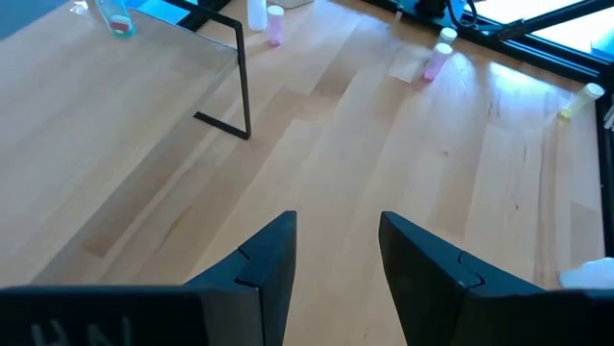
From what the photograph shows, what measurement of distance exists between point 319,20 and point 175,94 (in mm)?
426

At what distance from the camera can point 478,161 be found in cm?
47.6

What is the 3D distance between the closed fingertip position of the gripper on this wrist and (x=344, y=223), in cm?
29.4

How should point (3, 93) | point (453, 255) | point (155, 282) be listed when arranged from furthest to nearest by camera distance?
1. point (155, 282)
2. point (3, 93)
3. point (453, 255)

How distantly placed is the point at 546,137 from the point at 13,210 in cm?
68.6

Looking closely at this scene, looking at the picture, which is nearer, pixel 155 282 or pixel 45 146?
pixel 45 146

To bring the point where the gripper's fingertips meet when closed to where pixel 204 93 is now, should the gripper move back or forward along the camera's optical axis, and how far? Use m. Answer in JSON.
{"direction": "forward", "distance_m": 0.182}

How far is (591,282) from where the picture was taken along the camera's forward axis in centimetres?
35.6

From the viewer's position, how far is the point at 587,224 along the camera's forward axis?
0.443 metres

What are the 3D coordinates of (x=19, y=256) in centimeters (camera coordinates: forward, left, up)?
(20.0, 18.9, -5.2)

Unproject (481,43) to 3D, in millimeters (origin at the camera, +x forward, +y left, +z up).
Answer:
(627, -349, 269)

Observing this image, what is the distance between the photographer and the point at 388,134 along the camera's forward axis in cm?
48.3

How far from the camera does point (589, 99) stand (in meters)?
0.514

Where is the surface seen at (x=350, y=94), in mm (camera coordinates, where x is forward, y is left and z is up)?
(517, -68, 135)

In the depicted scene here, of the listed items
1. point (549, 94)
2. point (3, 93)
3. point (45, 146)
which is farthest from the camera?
point (549, 94)

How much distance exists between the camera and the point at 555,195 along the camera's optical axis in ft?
1.514

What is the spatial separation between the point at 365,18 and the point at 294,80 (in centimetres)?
24.1

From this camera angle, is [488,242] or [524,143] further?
[524,143]

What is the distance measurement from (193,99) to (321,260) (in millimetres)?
227

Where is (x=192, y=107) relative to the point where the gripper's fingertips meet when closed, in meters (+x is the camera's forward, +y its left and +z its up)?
(0.173, 0.117, 0.082)

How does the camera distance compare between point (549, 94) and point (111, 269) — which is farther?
point (549, 94)

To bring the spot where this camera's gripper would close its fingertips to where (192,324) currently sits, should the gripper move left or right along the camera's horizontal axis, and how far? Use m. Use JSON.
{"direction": "left", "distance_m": 0.024}

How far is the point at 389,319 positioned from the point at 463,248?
140 mm

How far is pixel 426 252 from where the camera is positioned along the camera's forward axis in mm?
75

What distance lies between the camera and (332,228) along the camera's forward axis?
1.291 feet

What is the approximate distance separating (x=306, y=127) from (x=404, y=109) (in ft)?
0.564

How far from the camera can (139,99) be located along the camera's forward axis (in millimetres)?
277
